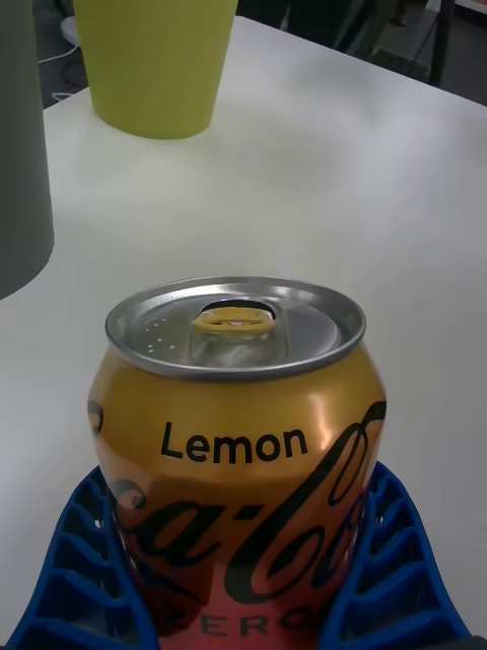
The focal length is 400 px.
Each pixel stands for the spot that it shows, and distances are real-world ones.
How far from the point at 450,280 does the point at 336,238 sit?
138mm

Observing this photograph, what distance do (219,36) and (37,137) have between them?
0.941ft

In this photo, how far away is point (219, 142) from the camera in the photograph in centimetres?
53.3

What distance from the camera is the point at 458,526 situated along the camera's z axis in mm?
279

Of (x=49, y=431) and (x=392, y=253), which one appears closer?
(x=49, y=431)

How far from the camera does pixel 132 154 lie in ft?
1.560

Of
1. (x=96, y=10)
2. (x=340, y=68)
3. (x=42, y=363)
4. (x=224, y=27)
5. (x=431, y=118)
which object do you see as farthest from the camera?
(x=340, y=68)

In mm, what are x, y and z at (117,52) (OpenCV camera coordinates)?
(-134, -294, 423)

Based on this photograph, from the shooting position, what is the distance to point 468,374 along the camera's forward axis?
36.8 cm

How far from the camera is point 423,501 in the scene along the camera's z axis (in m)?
0.285

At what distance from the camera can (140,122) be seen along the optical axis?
0.487 metres

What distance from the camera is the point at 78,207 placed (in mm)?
399

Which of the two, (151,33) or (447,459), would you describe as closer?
(447,459)

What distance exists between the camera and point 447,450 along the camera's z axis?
314 millimetres

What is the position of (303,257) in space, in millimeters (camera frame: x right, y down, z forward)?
(66, -74, 422)

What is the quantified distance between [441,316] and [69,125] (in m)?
0.487

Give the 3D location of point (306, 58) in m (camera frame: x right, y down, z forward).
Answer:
(0.133, -0.549, 0.807)

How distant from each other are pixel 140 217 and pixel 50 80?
2.140 metres

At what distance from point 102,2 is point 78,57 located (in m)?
2.310

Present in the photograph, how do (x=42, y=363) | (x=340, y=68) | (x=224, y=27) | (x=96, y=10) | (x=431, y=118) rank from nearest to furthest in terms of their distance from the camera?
(x=42, y=363) < (x=96, y=10) < (x=224, y=27) < (x=431, y=118) < (x=340, y=68)

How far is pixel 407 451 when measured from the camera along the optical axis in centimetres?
30.7

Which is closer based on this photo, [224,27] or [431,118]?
[224,27]

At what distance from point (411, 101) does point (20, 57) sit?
0.769 m
